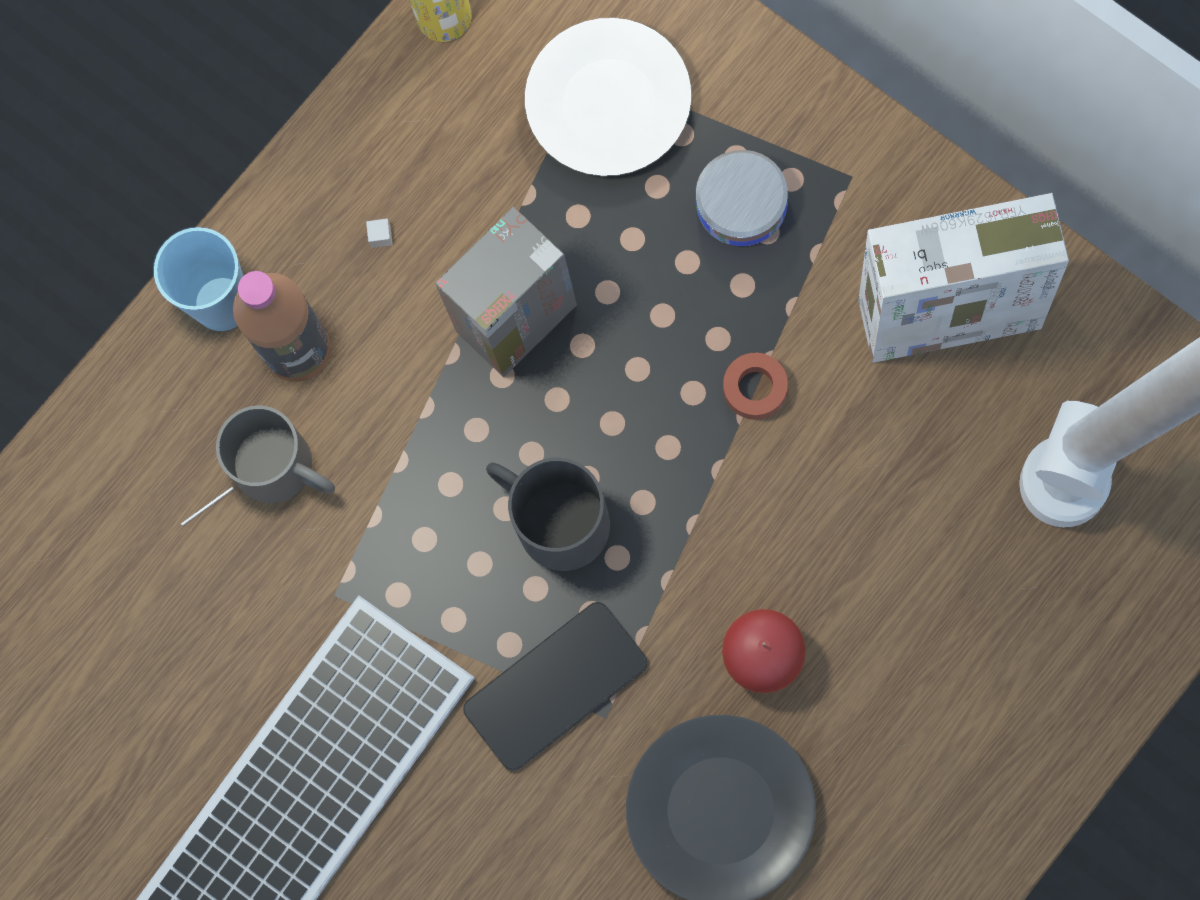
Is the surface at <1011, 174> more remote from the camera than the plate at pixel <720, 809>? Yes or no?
Yes
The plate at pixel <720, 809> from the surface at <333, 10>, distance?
1.54 metres
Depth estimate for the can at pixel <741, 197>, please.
I'd estimate 2.35 metres.
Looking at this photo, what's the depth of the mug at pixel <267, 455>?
Depth: 2.36 metres.
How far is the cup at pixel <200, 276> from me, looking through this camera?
Looks like 2.38 metres.
